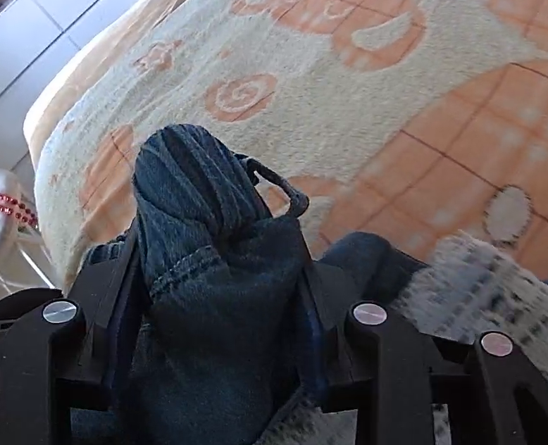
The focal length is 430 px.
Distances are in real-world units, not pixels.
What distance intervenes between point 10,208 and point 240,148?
18.42 inches

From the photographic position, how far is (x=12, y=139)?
1147 millimetres

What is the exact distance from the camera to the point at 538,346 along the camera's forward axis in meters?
0.138

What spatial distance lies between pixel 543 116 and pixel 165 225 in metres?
0.216

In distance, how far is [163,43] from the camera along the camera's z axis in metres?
0.474

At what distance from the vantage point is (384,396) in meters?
0.065

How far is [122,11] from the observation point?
115.8 cm

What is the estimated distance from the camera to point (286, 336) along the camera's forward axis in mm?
125

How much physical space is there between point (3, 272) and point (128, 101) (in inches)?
15.07

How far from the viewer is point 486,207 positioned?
0.209 meters

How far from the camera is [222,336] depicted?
121 mm

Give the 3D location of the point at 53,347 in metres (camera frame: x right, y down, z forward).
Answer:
(-0.039, 0.025, 0.070)

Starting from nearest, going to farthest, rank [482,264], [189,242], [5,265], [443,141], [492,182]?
[189,242]
[482,264]
[492,182]
[443,141]
[5,265]

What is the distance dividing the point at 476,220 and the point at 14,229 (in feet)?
2.005

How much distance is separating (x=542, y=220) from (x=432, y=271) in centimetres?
7.7

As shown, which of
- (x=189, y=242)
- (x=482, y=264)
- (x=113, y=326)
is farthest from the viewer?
(x=482, y=264)

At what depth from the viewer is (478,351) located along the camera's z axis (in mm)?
76

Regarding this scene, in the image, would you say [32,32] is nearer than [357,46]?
No

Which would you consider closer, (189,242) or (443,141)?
(189,242)

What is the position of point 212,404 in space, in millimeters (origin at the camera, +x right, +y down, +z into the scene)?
(-17, 57, 124)

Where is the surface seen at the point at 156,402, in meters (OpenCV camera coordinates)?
(-0.034, 0.058, 0.124)

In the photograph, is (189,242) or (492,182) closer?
(189,242)

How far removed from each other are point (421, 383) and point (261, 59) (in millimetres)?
351
